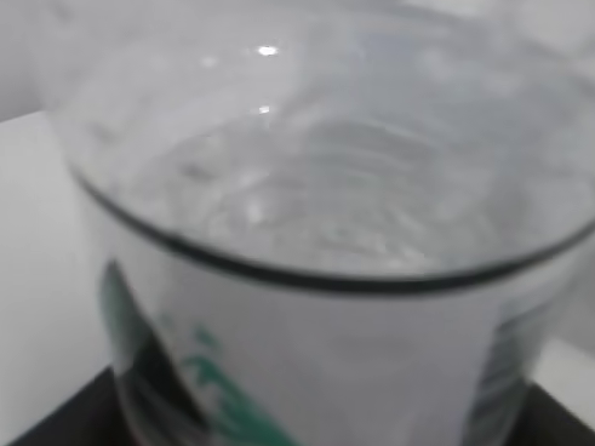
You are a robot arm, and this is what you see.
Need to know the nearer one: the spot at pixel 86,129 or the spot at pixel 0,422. The spot at pixel 0,422
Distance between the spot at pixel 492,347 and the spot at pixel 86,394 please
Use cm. 14.4 centimeters
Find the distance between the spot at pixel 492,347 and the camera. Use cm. 19.9 centimeters
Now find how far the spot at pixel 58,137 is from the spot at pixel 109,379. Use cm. 22.7 centimeters
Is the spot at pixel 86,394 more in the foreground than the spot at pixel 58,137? Yes
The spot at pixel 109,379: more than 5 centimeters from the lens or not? Yes
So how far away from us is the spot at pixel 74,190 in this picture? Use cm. 26.3 centimeters
